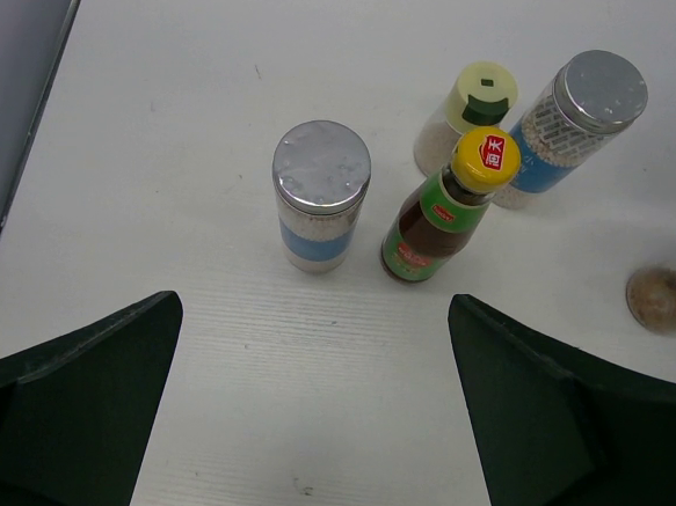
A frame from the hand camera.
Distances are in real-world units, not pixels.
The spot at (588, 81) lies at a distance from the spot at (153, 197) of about 34.9 cm.
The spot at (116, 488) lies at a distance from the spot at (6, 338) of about 32.9 cm.
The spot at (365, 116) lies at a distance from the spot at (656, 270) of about 30.0 cm.
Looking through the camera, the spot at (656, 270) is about 40.6 cm away.
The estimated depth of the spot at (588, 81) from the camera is 29.0 cm.
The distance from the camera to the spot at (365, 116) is 44.0 cm.
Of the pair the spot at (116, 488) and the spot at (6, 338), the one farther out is the spot at (6, 338).
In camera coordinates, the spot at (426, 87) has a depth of 45.4 cm.
